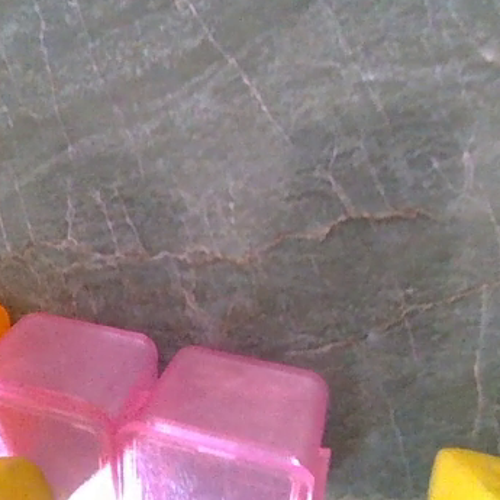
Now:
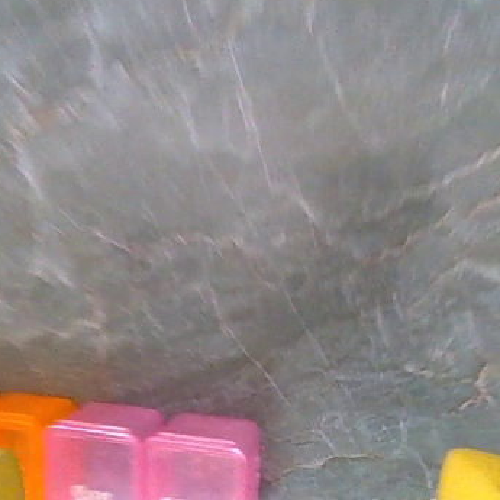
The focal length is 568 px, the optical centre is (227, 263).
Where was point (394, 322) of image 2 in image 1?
out of view
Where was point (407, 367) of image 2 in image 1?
[486, 52]
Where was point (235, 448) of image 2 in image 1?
moved
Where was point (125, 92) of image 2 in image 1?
out of view
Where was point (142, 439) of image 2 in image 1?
moved
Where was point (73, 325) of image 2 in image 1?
out of view
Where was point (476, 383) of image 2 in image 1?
out of view
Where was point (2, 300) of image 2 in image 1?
out of view
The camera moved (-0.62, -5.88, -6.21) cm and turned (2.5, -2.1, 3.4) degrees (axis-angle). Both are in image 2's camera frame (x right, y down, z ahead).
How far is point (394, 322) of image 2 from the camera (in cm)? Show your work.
Same point in image 1: out of view, so can't triangulate
Depth by eye: about 14.9 cm
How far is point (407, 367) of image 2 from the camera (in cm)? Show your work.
Same point in image 1: (486, 52)
Lens distortion: small
Corrected for the turn = (486, 52) rotated by (-2.5, 2.1, -3.4) degrees = (495, 61)
Shift in y = 61 - 367 = -306 px
Pixels from centre = 61 - 263 = -202 px
Depth = (focal length * move down - pixels from centre * move ahead) / shift = (568 * (-5.88) - (-202) * (-6.21)) / (-306) = (-3339.84 - 1254.42) / (-306) = -4594.26 / (-306) = 15.0 cm
